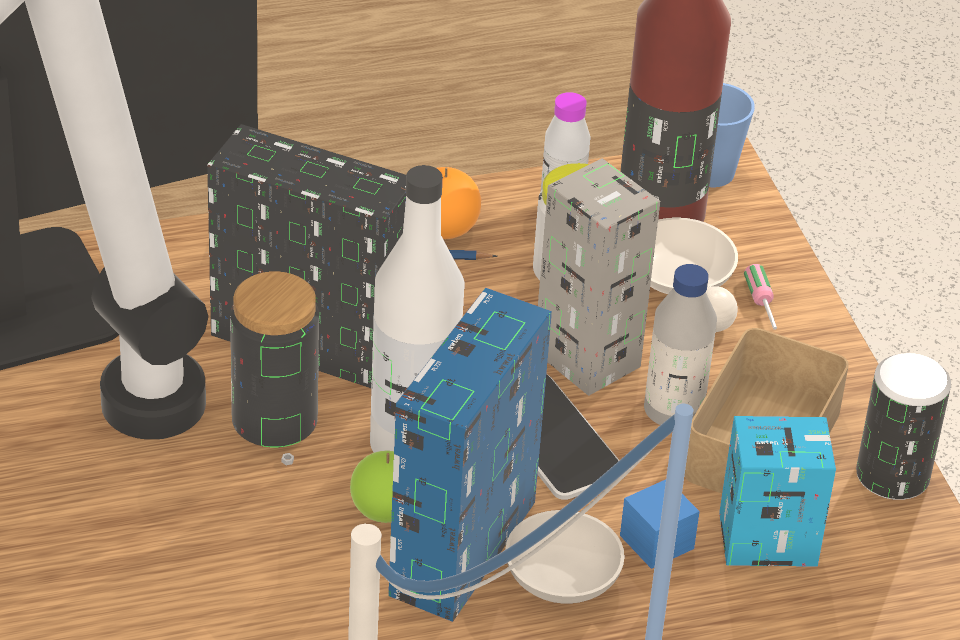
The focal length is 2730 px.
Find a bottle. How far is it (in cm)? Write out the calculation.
Pixel: (412, 302)
Edge pixels: (374, 308), (462, 311)
Span in pixels = √((462 − 374)² + (311 − 308)²) = 88 px
Real span ≈ 7.5 cm
Distance = focal length × real span / span in pixels = 2730 × 7.5 / 88 = 232.7 cm
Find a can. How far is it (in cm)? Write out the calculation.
Pixel: (903, 426)
Edge pixels: (889, 498), (917, 354)
Span in pixels = √((917 − 889)² + (498 − 354)²) = 147 px
Real span ≈ 13.3 cm
Distance = focal length × real span / span in pixels = 2730 × 13.3 / 147 = 247.0 cm
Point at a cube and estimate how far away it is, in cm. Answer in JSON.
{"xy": [648, 520], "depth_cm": 231.2}
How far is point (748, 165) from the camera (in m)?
2.76
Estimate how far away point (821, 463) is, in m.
2.27
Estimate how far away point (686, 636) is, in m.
2.28
